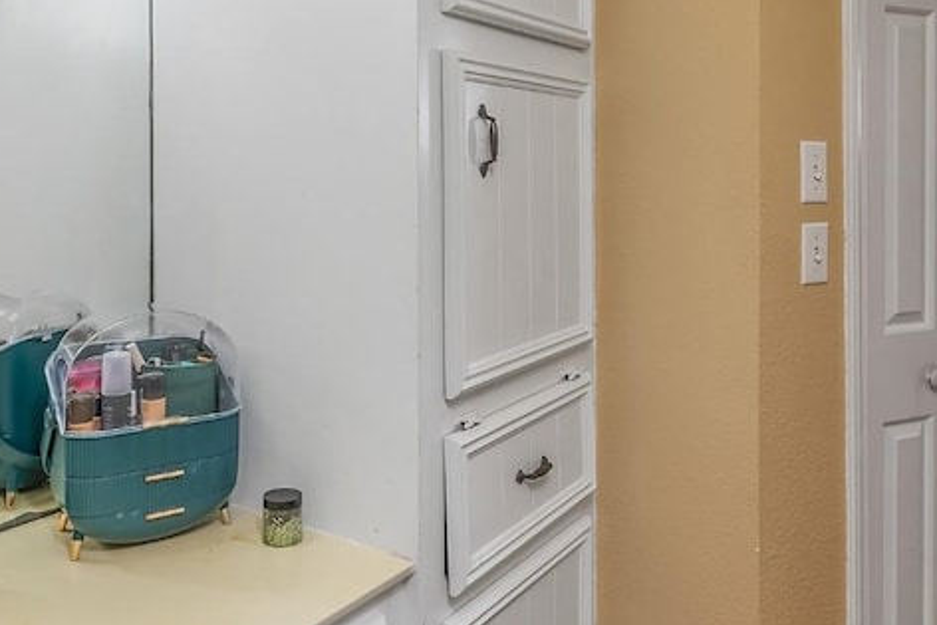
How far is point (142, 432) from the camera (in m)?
1.349
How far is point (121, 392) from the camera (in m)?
1.338
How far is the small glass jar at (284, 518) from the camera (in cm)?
137.8
